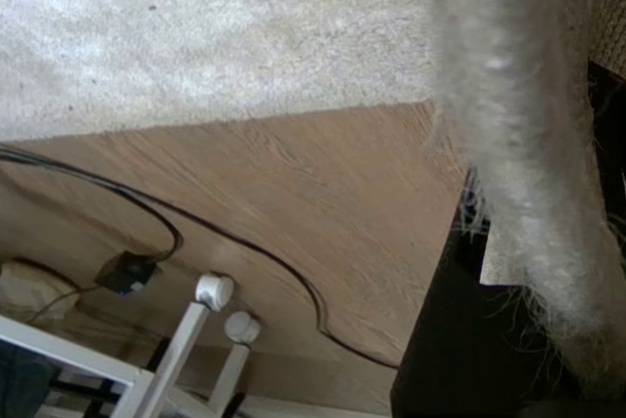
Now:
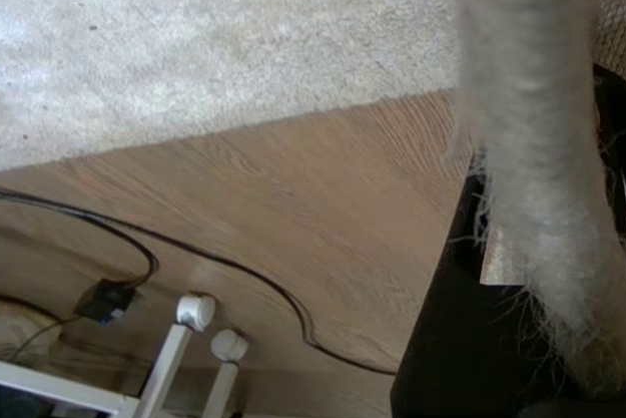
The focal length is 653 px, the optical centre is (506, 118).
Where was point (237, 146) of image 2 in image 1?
[277, 134]
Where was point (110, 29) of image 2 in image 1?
[169, 10]
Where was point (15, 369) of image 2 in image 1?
[32, 331]
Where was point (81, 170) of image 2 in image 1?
[119, 144]
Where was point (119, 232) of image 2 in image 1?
[149, 207]
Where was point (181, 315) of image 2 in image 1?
[200, 293]
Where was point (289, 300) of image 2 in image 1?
[308, 287]
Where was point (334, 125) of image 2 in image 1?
[376, 121]
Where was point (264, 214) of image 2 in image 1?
[294, 201]
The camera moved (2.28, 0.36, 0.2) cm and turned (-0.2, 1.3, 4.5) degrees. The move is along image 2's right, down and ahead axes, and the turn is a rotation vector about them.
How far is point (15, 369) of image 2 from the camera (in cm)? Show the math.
In image 1: (32, 331)
Lens distortion: too large to triangulate
Depth ≈ 78.5 cm
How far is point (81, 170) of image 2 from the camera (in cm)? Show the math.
In image 1: (119, 144)
Lens distortion: too large to triangulate
Depth ≈ 67.5 cm
